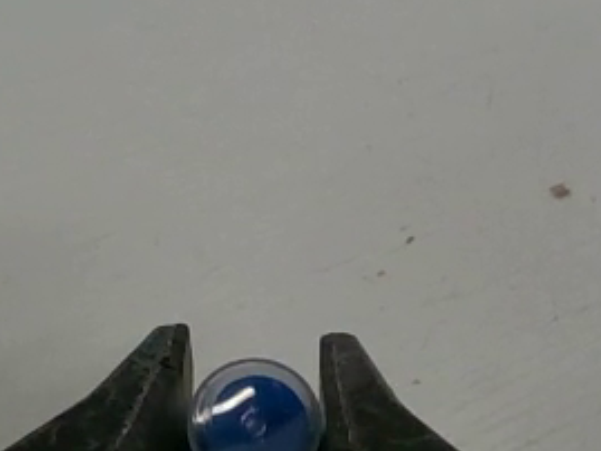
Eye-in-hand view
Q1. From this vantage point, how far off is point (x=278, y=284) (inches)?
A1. ~10.2 inches

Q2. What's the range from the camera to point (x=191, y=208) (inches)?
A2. ~10.5 inches

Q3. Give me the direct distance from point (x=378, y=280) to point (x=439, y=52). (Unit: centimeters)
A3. ~9.0 centimeters

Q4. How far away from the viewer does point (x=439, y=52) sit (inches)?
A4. ~12.1 inches

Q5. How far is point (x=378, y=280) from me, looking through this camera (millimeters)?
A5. ~264 millimeters

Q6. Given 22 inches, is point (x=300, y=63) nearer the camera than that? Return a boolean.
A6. True

